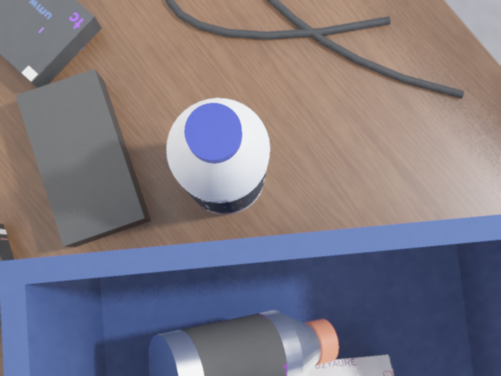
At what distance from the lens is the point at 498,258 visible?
418 millimetres

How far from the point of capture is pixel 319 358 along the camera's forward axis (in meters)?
0.44

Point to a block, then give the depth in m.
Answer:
(82,159), 0.476 m

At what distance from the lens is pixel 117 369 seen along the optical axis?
1.601ft

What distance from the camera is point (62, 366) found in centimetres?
37.9

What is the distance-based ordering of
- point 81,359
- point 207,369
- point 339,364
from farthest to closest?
1. point 339,364
2. point 81,359
3. point 207,369

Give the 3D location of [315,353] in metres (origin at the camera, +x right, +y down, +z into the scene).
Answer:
(0.043, 0.110, 0.431)

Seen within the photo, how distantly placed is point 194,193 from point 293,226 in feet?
0.46

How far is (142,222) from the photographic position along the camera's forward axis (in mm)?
496

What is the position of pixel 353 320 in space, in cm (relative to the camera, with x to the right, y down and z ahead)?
(7.8, 10.1, 49.2)

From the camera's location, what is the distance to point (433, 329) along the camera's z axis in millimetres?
492

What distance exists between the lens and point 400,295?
1.622 ft

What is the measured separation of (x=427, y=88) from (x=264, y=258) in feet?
0.82

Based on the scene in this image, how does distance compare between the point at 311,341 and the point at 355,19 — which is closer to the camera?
the point at 311,341

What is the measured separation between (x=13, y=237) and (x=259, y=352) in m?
0.22

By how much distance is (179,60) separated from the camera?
51.8 cm

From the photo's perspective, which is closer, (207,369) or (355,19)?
(207,369)

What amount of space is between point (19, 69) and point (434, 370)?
386mm
